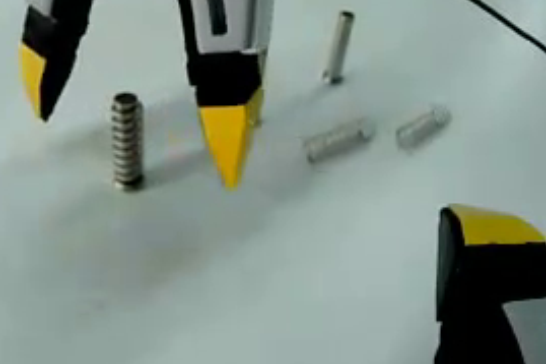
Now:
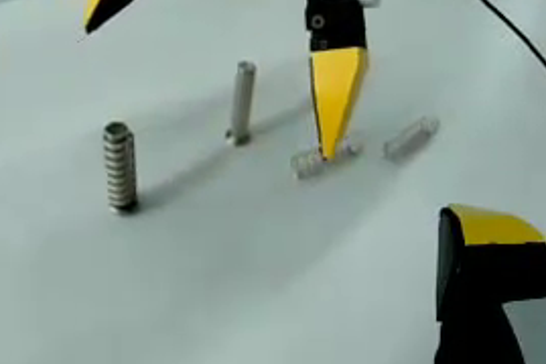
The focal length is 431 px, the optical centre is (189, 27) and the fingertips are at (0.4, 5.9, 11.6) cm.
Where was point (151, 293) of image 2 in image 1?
[153, 271]
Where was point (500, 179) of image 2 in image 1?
[511, 174]
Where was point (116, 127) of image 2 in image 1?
[125, 97]
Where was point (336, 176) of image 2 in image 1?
[346, 161]
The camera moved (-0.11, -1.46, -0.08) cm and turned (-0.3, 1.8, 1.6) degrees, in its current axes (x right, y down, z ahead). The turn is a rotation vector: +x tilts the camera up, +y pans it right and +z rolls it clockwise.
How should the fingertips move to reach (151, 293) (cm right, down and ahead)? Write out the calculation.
In image 1: (153, 271)
Lens distortion: too large to triangulate
Depth: about 17.8 cm
Right of the camera: about -1.9 cm
Down from the camera: about 12.8 cm
Offset = (right, down, depth) - fingertips = (-1.9, 12.8, 17.8) - (0.4, 5.9, 11.6) = (-2.3, 6.9, 6.2) cm
Is that point where the fingertips would close? no
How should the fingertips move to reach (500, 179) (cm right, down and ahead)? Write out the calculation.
In image 1: (511, 174)
Lens distortion: too large to triangulate
Depth: about 23.4 cm
Right of the camera: about 22.1 cm
Down from the camera: about 10.8 cm
Offset = (right, down, depth) - fingertips = (22.1, 10.8, 23.4) - (0.4, 5.9, 11.6) = (21.7, 4.9, 11.8) cm
Is that point where the fingertips would close? no
